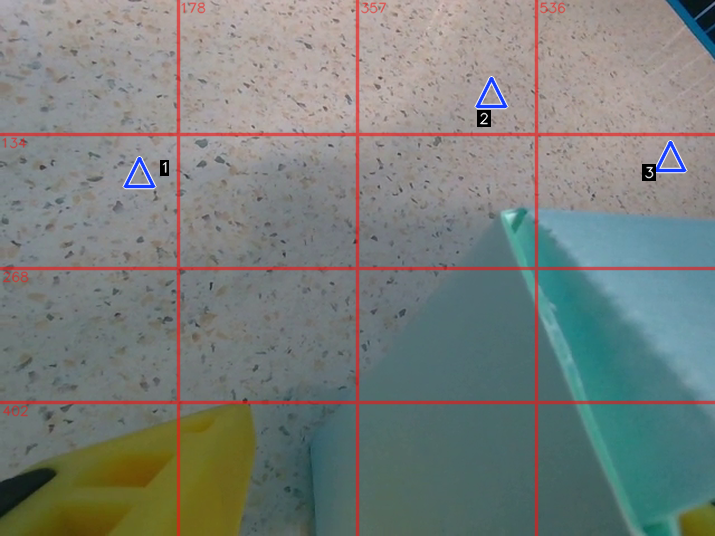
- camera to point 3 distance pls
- Estimated at 30.0cm.
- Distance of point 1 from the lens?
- I'd estimate 14.4cm.
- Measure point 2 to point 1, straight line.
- Estimated: 19.0cm.
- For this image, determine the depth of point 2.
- I'd estimate 24.3cm.
